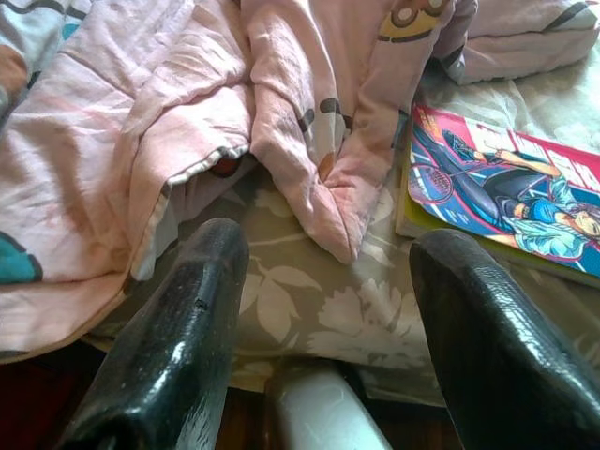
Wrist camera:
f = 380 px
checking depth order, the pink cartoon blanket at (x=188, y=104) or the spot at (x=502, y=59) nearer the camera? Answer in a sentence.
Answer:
Pretty sure it's the pink cartoon blanket at (x=188, y=104).
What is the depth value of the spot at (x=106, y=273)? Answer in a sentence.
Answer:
I'd estimate 244 mm.
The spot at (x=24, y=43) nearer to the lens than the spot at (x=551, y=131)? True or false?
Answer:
true
